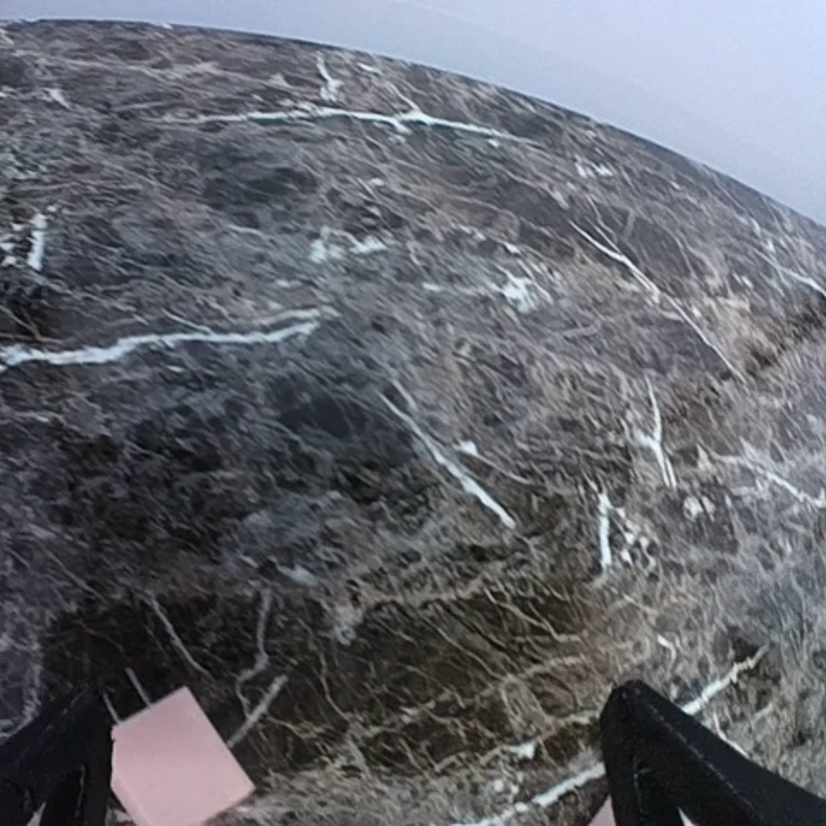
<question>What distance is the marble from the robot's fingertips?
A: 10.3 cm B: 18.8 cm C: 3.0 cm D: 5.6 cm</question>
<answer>B</answer>
